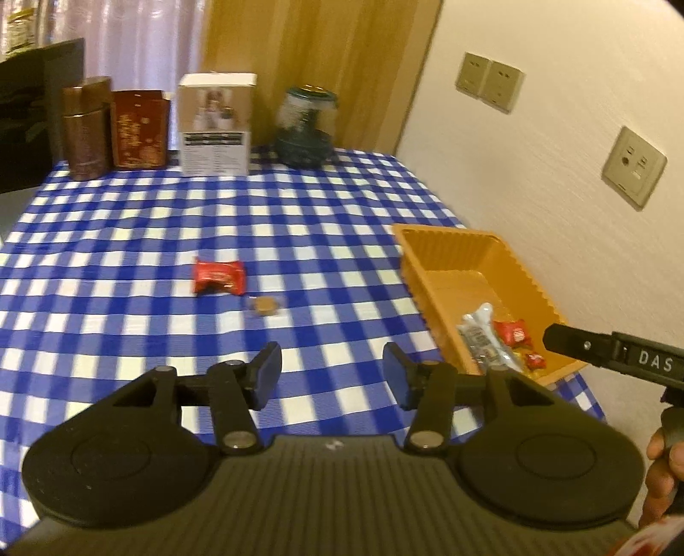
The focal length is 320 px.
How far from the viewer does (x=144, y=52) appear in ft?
3.26

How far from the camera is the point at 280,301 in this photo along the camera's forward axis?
377 mm

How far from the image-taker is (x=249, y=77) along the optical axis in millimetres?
490

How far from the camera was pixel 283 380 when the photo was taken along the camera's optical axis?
0.30 meters

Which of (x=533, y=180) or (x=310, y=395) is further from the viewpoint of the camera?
(x=533, y=180)

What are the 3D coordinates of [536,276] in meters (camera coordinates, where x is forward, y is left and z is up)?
(0.460, -0.345, -0.011)

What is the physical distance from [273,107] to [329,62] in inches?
6.38

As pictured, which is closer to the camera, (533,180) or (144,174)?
(533,180)

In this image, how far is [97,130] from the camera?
1.439ft

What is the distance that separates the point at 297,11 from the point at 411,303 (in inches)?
24.04

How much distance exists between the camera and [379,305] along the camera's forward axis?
0.40 m

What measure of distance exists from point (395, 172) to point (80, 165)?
2.314 ft

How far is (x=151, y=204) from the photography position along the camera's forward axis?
46.6cm

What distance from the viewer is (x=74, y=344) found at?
0.843 ft

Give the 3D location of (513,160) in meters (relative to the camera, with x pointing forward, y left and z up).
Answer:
(0.480, -0.323, 0.195)

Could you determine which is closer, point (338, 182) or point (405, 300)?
point (405, 300)

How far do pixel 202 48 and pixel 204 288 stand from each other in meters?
0.51

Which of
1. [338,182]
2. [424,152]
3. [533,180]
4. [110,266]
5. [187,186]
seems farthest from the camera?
[424,152]

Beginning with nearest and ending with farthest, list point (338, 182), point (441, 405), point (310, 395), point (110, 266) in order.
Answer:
point (441, 405) → point (310, 395) → point (110, 266) → point (338, 182)

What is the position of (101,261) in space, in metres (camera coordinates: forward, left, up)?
(0.351, 0.315, 0.012)

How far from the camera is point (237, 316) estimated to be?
347 millimetres

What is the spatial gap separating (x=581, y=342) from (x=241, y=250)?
1.325 ft

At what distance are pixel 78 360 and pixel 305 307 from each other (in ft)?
0.90
